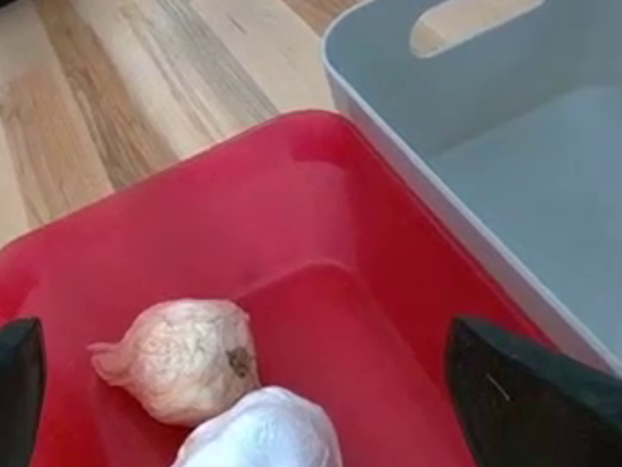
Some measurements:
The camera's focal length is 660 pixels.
Estimate the distance between the camera and the red basket at 68,306. Give it in cm.
21.6 cm

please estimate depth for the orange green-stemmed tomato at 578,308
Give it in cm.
This photo doesn't show any orange green-stemmed tomato.

Estimate the distance that separates point 421,66 and point 111,78. Give it in cm.
18.8 cm

